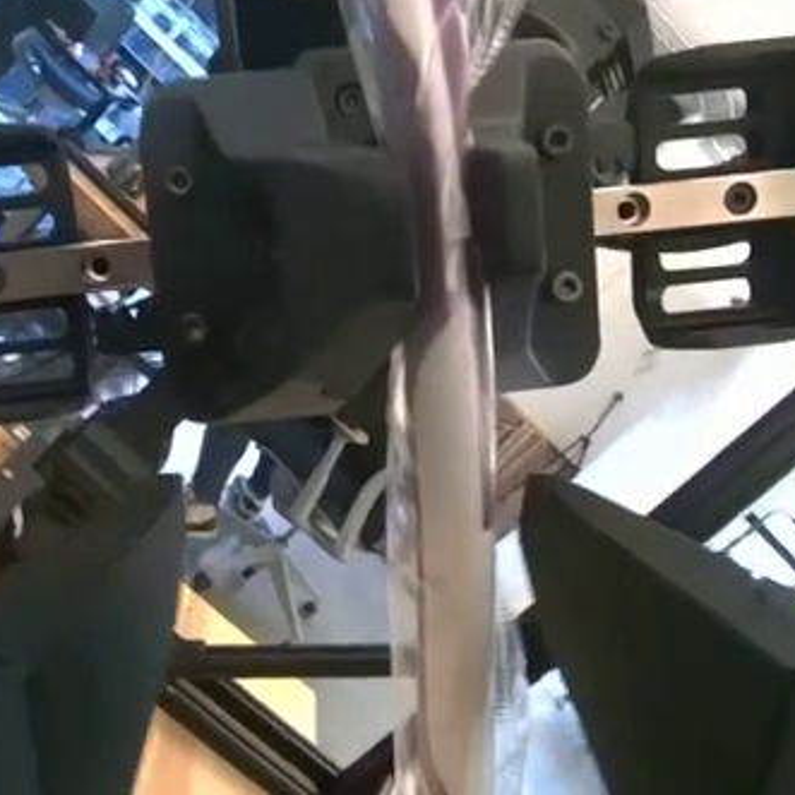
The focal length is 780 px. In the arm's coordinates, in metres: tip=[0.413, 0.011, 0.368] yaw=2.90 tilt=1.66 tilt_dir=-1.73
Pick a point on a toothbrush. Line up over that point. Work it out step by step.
Toothbrush: pixel (443, 438)
Spot straight below the gripper: below the image
Offset right in the image: about -0.008 m
Offset up in the image: about -0.024 m, ignoring height (the point only appears above the landing spot because of the viewpoint)
Image right, in the arm's axes = (cos(yaw), sin(yaw)) = (cos(2.90), sin(2.90)) = (-0.971, 0.239)
Image up, in the arm's axes = (-sin(yaw), cos(yaw)) = (-0.239, -0.971)
Move = offset right * image right + offset up * image up = -0.008 * (-0.971, 0.239) + (-0.024) * (-0.239, -0.971) = (0.014, 0.021) m
Goal = tip + move = (0.413, 0.011) + (0.014, 0.021) = (0.427, 0.032) m
Length of the move = sqrt(0.014^2 + 0.021^2) = 0.025 m
Lined up to begin with (within 0.02 m)? 0.025 >= 0.02, so no
